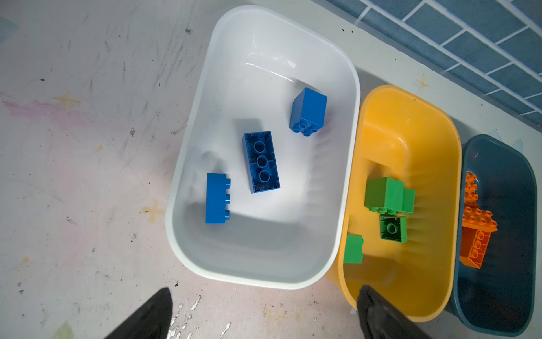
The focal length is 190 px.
the spot at x=304, y=107 camera distance:
22.4 cm
the spot at x=170, y=133 camera distance:
21.5 cm
the spot at x=218, y=111 camera distance:
22.7 cm
